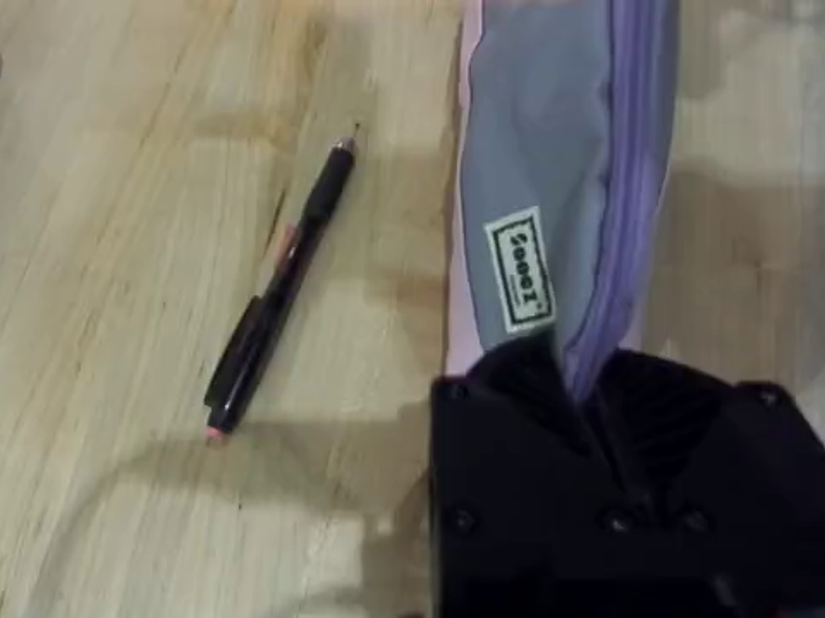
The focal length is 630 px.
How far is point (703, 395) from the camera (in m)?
0.15
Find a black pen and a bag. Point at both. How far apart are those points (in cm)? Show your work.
Black pen: pixel (279, 294), depth: about 25.0 cm
Bag: pixel (564, 189), depth: about 18.5 cm
Difference in the image plane: about 10.3 cm
Depth difference = 25.0 - 18.5 = 6.5 cm
Total distance = sqrt(difference in the image plane^2 + depth difference^2) = sqrt(10.3^2 + 6.5^2) = 12.2 cm
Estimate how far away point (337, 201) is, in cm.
26.7
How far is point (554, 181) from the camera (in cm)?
18.8
